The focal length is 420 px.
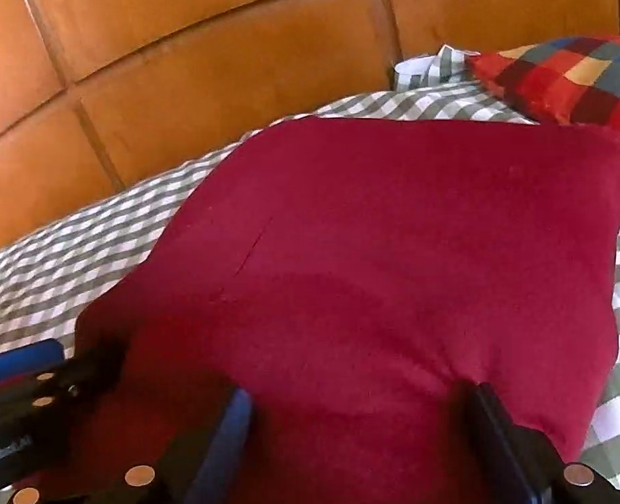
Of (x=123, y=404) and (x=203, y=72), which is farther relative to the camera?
(x=203, y=72)

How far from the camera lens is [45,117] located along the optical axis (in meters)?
0.44

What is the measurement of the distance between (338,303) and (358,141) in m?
0.10

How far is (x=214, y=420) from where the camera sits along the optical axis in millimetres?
92

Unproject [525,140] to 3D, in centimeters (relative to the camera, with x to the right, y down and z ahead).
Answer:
(9.6, -5.3, 16.9)

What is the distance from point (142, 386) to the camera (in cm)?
12.3

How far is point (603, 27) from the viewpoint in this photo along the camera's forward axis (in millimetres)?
461

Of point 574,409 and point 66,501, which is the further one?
point 574,409

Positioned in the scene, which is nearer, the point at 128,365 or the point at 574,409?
the point at 574,409

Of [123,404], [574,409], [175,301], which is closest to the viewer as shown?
[574,409]

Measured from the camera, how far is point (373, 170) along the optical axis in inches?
6.92

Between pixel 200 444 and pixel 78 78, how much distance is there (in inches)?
19.87

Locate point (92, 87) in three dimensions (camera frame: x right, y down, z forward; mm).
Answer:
(-271, -204, 439)

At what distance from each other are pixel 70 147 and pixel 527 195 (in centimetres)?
52.8

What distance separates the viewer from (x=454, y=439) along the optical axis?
0.09 m

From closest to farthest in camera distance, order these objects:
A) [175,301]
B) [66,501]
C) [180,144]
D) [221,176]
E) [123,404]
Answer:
[66,501]
[123,404]
[175,301]
[221,176]
[180,144]

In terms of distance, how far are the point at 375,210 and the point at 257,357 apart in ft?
0.23

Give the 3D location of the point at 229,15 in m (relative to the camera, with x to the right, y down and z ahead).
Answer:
(-0.099, -0.273, 0.424)

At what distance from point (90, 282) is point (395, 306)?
0.879 ft

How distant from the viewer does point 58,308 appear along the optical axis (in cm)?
28.7

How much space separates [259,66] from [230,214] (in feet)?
1.15

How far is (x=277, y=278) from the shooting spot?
140mm

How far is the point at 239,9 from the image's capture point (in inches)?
16.63
